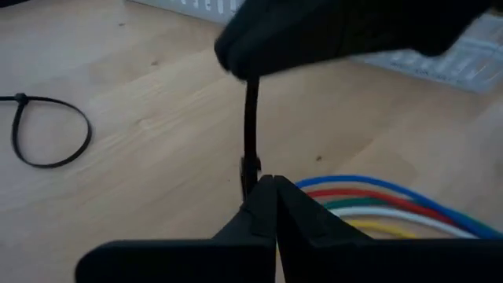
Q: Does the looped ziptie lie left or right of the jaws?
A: left
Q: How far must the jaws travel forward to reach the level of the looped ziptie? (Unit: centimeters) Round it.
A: 9 centimetres
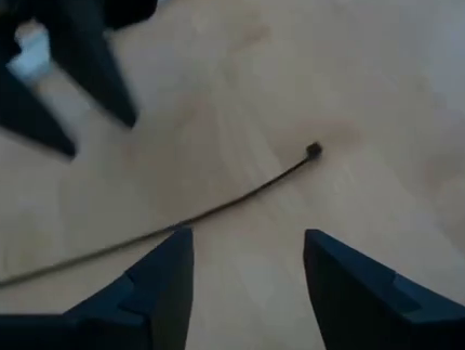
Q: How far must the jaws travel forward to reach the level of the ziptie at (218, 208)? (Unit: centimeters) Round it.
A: 8 centimetres
